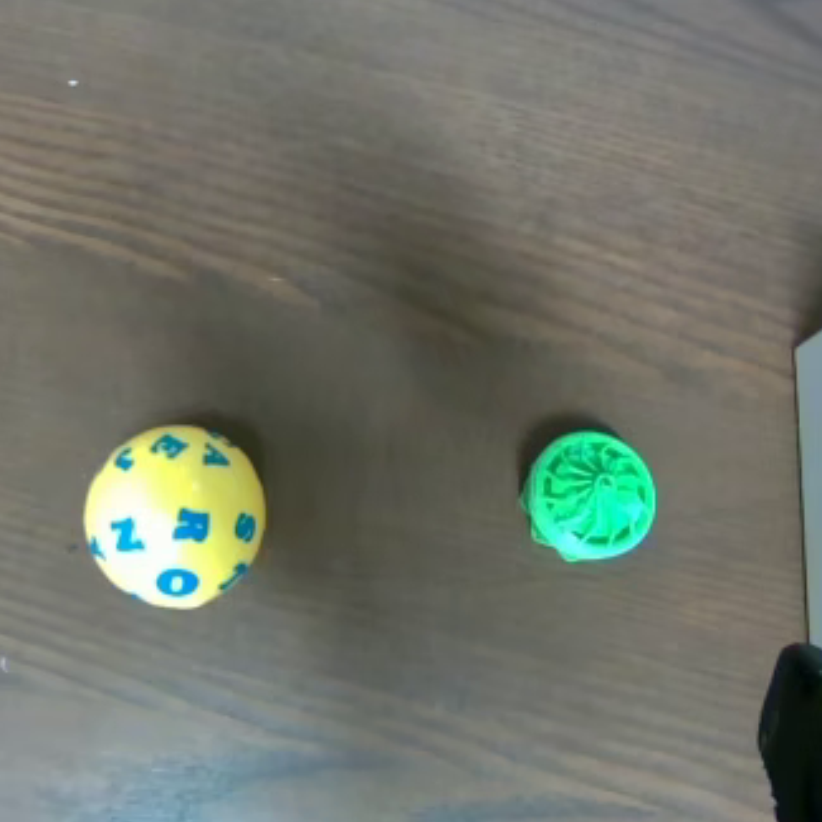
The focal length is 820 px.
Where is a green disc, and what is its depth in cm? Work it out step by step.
Pixel: (588, 494)
Endpoints: (571, 433), (605, 557)
Apparent size = sqrt((605 - 571)^2 + (557 - 433)^2) = 129 px
Physical size: about 5.1 cm
Depth = focal length * physical size / apparent size = 820 * 5.1 / 129 = 32.4 cm
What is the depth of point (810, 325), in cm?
39.5
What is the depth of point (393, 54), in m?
0.430
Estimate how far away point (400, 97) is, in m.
0.422
